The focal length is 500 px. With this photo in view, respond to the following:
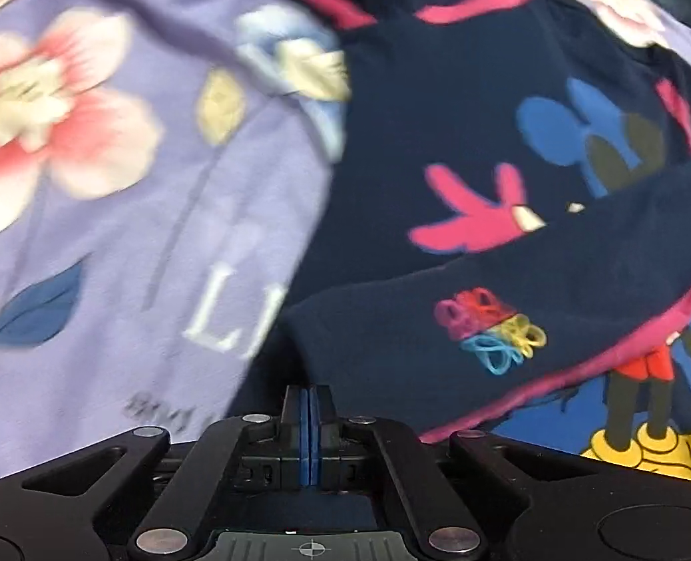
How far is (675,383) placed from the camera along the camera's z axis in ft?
0.873

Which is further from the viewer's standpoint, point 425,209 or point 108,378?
point 425,209

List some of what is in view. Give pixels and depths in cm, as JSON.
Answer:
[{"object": "purple floral blanket", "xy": [36, 237], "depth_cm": 20.0}]

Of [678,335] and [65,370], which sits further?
[678,335]

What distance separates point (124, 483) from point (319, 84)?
25.4 cm

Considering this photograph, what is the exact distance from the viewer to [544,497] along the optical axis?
69 millimetres

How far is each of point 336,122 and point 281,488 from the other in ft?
0.710

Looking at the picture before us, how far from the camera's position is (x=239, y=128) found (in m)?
0.256

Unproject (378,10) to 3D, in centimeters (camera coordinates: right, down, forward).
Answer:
(2.5, -18.0, 29.8)

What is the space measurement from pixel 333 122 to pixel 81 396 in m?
0.192

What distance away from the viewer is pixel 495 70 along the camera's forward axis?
0.318 metres

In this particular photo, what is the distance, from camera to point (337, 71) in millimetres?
287

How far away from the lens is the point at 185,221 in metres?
0.230

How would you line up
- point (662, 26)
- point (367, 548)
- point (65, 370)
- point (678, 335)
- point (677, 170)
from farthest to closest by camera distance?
point (662, 26) > point (677, 170) > point (678, 335) > point (65, 370) > point (367, 548)

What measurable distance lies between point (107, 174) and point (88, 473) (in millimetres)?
186

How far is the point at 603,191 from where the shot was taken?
30.9cm

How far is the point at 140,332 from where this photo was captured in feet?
0.679

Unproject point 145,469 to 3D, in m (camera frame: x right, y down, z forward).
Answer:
(-0.036, 0.035, 0.082)
